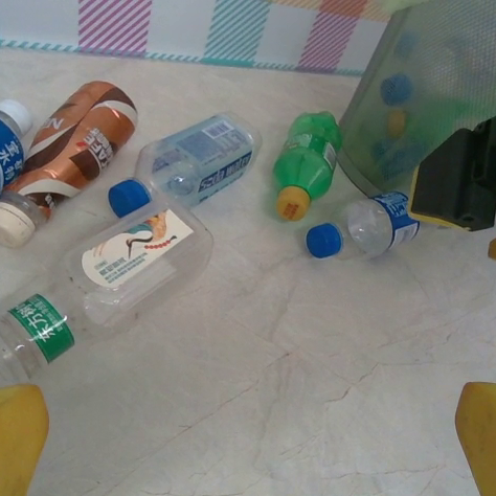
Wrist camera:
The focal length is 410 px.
**Question:** Work out which of the green bottle @ (306, 164) and the white cap @ (7, 225) is closer to the camera.
**Answer:** The white cap.

**Question:** Judging by the image, how wide do you think the green bottle @ (306, 164) is?
**Answer:** 2.2 in.

**Question:** Checking: how far is the brown-labelled bottle @ (75, 145) from my camera right now?
**Answer:** 12.6 in.

